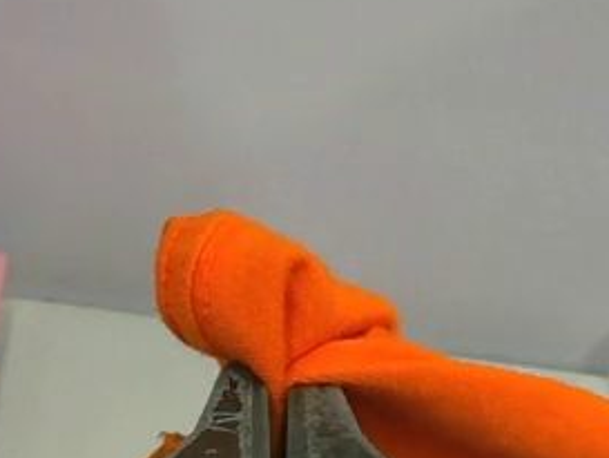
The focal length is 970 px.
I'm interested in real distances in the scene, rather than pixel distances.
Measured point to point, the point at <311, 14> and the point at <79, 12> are 6.8 inches apart.
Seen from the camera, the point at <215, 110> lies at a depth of 30.6 inches.
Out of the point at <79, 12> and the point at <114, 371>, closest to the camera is the point at <79, 12>.
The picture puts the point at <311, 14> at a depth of 29.1 inches.
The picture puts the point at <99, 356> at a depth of 32.5 inches.
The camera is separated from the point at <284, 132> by 31.6 inches.
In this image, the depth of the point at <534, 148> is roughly 33.3 inches.
